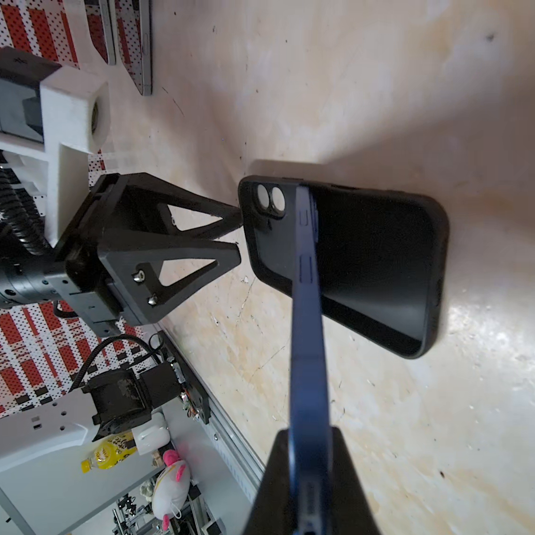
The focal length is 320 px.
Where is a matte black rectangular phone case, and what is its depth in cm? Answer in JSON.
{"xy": [382, 230], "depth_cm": 14.7}
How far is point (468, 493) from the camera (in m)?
0.161
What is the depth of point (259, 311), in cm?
28.0
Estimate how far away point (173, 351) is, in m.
0.572
